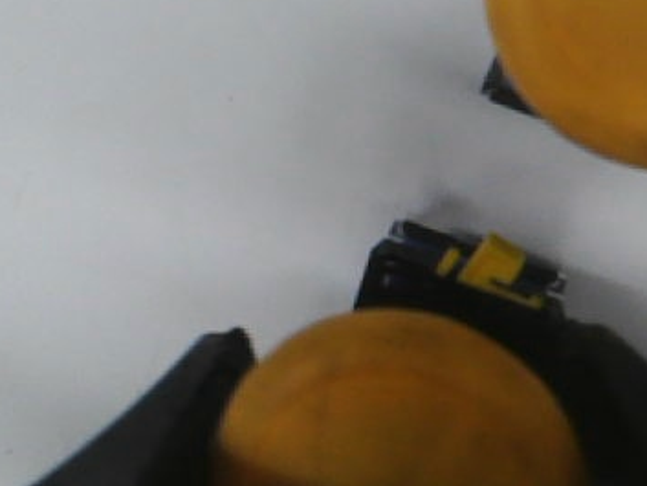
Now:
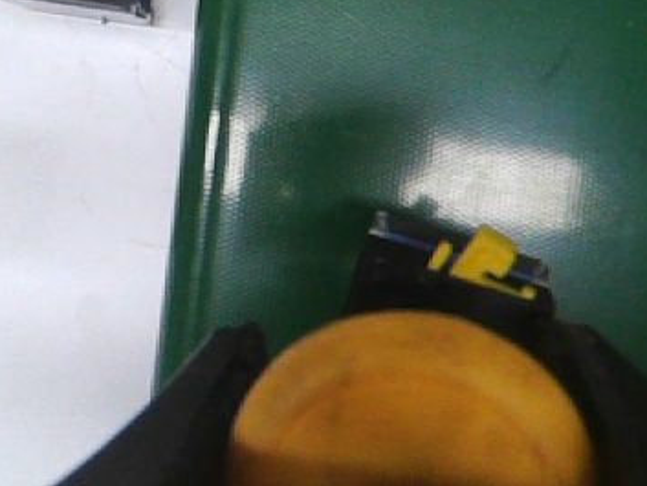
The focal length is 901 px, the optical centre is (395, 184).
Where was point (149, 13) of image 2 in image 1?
out of view
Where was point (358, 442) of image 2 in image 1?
moved
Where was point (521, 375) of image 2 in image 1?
moved
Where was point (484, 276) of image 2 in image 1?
moved
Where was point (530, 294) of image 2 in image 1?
moved
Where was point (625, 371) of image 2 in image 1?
on the gripper
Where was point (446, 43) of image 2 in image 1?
out of view
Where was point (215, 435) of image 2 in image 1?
on the gripper
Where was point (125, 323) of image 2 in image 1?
out of view
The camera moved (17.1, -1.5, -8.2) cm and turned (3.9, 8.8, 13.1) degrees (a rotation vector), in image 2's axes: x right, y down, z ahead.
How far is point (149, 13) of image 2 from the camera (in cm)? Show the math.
In image 1: out of view, so can't triangulate
Estimated depth ≈ 23.2 cm
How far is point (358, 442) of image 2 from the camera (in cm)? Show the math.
In image 1: it moved, so can't triangulate
Estimated depth ≈ 8.5 cm
